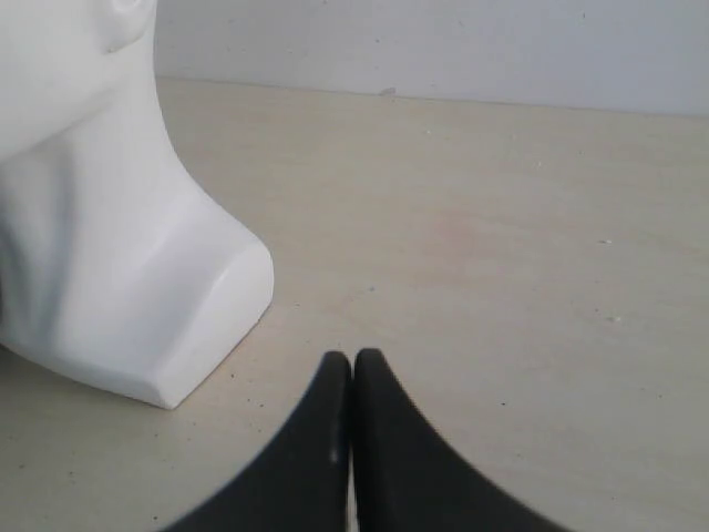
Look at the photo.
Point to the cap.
I can't see the cap here.

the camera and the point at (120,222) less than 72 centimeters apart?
yes

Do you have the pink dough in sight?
no

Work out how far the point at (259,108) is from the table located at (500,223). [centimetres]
Measured in 3D, the distance from the point at (259,108) to the table located at (500,223) is 36.6 centimeters.

